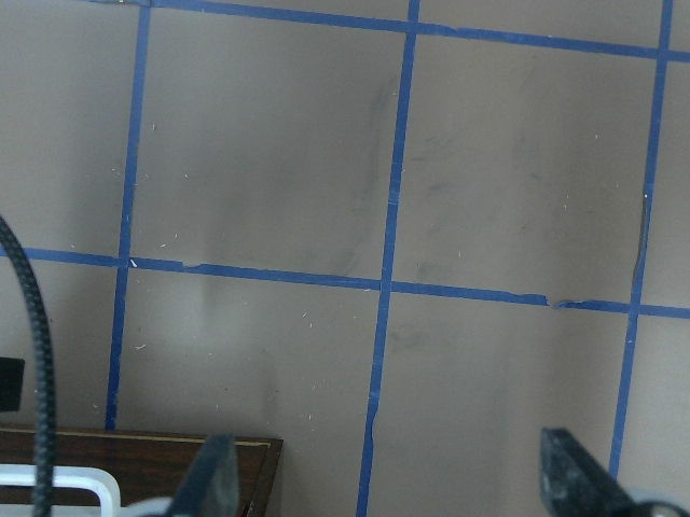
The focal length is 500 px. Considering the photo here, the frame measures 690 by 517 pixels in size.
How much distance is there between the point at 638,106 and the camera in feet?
1.52

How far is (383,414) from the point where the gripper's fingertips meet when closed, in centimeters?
32.6

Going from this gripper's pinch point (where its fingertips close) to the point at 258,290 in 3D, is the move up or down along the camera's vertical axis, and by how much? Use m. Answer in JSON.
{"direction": "up", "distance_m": 0.030}

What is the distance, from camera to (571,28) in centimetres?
45.8

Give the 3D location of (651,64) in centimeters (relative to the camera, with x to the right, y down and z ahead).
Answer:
(28.3, -18.2, 46.1)

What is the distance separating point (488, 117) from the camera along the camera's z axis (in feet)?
1.51

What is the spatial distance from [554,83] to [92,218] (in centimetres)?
44.3

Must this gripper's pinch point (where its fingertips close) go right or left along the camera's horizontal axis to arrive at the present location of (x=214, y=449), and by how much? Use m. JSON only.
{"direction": "left", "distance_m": 0.048}

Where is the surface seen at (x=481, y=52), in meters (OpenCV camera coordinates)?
(0.124, -0.191, 0.458)

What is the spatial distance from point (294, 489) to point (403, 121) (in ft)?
1.18

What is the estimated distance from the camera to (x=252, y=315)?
1.529 feet

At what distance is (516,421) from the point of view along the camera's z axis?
477mm

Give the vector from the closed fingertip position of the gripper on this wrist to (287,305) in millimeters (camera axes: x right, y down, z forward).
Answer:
(-67, -16, 306)

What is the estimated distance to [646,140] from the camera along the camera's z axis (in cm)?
46.5

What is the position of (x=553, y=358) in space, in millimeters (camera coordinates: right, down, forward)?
(197, 93, 474)

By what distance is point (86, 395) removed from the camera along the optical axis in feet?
1.53

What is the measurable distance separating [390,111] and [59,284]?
1.129 ft

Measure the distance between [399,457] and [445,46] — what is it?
1.264ft

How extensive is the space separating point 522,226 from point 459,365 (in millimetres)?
143

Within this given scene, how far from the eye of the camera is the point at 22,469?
0.31 metres

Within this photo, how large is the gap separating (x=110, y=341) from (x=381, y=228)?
10.72 inches

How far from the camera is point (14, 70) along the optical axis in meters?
0.45
